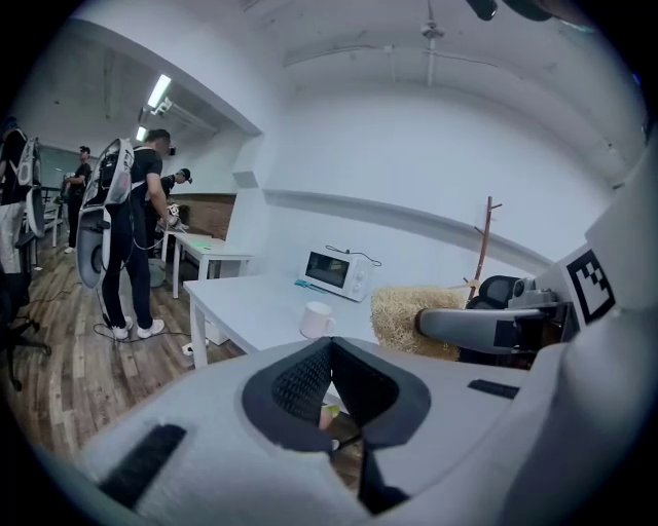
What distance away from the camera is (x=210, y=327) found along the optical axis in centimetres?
102.5

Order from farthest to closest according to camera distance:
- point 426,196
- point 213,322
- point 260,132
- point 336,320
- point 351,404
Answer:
point 260,132 → point 426,196 → point 336,320 → point 213,322 → point 351,404

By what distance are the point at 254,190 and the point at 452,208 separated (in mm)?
1914

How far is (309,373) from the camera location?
0.264 ft

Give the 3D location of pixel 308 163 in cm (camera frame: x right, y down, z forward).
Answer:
(-20.1, -96.4, 137.6)

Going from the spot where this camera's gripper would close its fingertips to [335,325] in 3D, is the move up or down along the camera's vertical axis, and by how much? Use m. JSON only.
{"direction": "down", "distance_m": 0.186}

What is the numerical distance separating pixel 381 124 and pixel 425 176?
66.7 cm

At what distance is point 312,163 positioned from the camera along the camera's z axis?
1.365 meters

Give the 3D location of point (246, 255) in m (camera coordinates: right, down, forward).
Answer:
(-0.812, -0.059, 1.410)

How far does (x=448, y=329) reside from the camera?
0.306 feet

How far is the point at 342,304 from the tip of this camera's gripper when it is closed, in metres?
0.710

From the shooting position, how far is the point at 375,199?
1.165 meters

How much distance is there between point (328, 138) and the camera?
1.308 metres

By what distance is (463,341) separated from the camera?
84 mm

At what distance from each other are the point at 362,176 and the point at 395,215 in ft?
1.428

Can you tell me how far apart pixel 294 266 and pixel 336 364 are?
151.1 centimetres

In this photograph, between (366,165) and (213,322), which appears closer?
(213,322)

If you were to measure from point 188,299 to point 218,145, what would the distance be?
2.630m

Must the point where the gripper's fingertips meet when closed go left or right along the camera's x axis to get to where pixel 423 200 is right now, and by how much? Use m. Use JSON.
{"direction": "right", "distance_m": 0.707}

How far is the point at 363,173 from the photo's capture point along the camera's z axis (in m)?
1.198

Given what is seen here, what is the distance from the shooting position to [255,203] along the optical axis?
1557 millimetres

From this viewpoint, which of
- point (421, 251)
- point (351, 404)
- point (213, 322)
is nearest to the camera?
point (351, 404)

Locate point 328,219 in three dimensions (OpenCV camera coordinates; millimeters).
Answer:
(-8, -402, 1451)

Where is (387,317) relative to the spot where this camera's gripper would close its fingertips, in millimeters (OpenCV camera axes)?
(43, -3, 18)

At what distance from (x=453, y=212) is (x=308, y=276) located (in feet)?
3.818

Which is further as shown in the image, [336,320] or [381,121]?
[381,121]

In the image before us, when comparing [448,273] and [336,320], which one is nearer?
[336,320]
